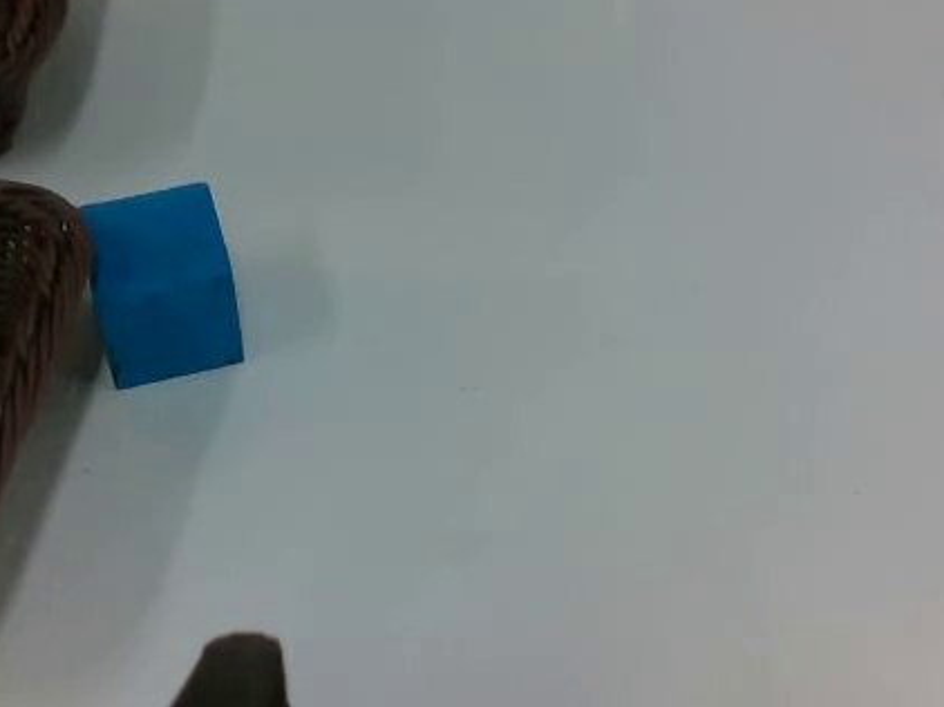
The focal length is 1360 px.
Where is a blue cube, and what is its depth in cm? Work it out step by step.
Position in the image: (162, 283)
Edge pixels: (144, 196), (180, 374)
Size in the image = sqrt((180 - 144)^2 + (374 - 196)^2) = 182 px
Actual size ≈ 6.6 cm
Distance = focal length * actual size / size in the image = 1360 * 6.6 / 182 = 49.3 cm
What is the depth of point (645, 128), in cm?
58.3
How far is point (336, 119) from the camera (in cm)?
59.5
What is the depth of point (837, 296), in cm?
51.7
